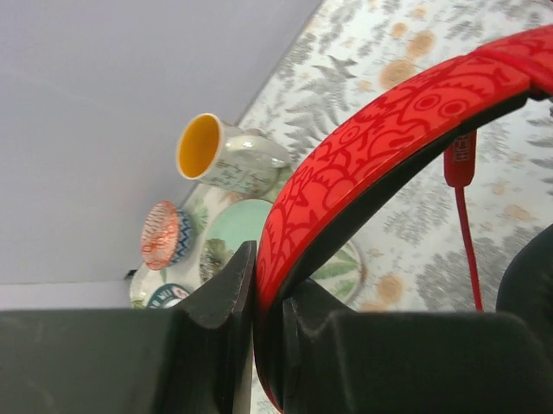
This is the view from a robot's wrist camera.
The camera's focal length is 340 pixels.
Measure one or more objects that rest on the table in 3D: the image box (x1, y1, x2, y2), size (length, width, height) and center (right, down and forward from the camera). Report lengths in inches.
- white floral mug: [176, 113, 290, 196]; [4.8, 3.3, 4.8]; [-1.9, -2.4, 18.2] in

